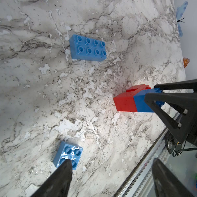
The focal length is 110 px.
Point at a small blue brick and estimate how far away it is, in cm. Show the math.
Location: (69, 153)
Endpoints: (56, 152), (79, 160)
Apparent span = √((79 - 56)² + (160 - 152)²) = 24 px
True span ≈ 3.6 cm
Depth = focal length · true span / apparent span = 110 · 3.6 / 24 = 16.5 cm
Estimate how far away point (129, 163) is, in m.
0.282
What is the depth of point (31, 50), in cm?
15.8
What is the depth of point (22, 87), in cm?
15.1
